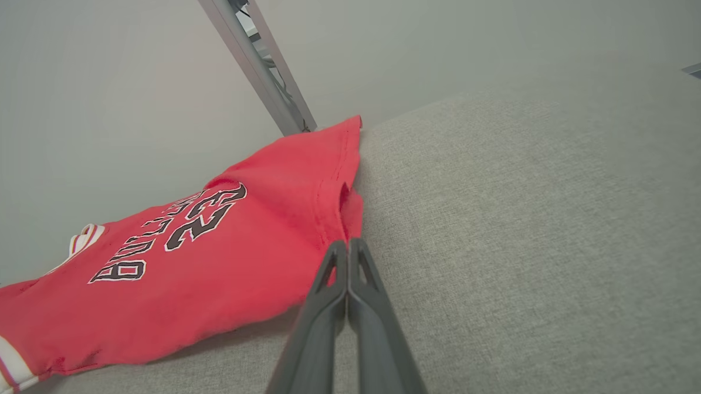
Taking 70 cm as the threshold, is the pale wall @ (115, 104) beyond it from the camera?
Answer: no
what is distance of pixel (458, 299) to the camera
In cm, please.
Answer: Depth: 14.2 cm.
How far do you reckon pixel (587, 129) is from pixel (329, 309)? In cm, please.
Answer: ~22.3 cm
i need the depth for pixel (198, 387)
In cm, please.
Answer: I'd estimate 15.1 cm.
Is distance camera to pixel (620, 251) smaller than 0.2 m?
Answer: yes
